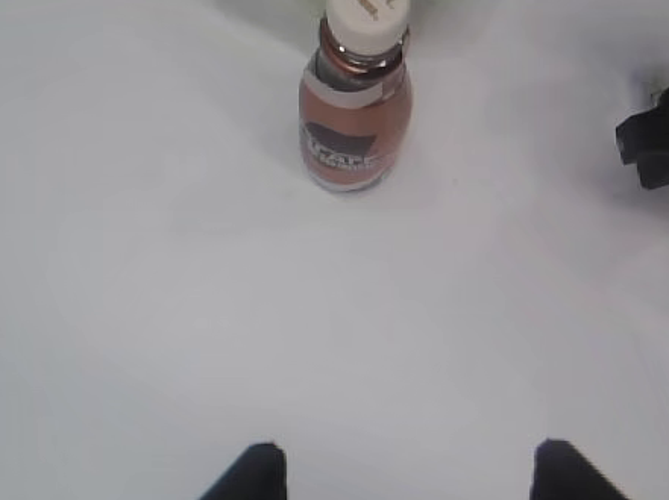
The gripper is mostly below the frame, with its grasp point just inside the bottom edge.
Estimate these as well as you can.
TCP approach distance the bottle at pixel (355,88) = 9.2 in
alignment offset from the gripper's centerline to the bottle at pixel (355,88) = 0.8 in left and 1.7 in up
